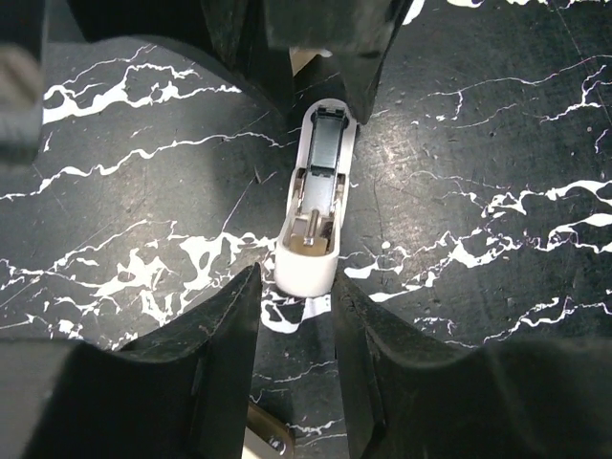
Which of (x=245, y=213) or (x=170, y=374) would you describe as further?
(x=245, y=213)

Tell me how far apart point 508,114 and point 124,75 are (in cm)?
20.8

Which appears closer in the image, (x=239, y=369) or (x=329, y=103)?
(x=239, y=369)

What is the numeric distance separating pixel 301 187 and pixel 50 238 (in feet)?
0.46

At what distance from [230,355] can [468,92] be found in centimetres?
18.5

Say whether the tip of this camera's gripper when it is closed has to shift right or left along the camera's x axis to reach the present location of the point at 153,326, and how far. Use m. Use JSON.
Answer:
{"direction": "left", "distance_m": 0.074}

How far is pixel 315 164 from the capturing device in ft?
0.59

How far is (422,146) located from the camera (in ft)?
0.64

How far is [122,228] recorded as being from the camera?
0.20m

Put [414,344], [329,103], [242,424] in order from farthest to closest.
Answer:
[329,103] > [242,424] > [414,344]

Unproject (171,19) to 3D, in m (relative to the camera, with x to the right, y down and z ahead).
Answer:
(-0.036, -0.061, 0.106)

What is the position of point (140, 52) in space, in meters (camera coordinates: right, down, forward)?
(-0.088, -0.099, 0.205)

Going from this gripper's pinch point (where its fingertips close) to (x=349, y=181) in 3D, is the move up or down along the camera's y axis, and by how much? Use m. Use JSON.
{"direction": "up", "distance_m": 0.045}

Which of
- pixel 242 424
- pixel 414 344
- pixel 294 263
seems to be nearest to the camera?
pixel 414 344

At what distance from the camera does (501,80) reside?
0.645 ft

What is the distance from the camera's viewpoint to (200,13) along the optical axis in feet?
0.38

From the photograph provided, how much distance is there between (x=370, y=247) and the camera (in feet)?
0.64

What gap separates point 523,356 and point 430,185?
0.17m

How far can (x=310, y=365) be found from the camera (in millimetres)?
191

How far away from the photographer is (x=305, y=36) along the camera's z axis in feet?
0.23

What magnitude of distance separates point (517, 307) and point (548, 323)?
0.02 meters

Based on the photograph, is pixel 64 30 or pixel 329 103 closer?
pixel 64 30

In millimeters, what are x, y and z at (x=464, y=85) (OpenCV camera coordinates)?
(88, -78, 197)

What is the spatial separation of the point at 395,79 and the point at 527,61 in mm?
71

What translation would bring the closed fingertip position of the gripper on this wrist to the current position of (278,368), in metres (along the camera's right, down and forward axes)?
(-0.009, 0.051, 0.042)

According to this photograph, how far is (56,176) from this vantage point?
0.664ft

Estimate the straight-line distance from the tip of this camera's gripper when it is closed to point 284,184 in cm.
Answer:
6.6
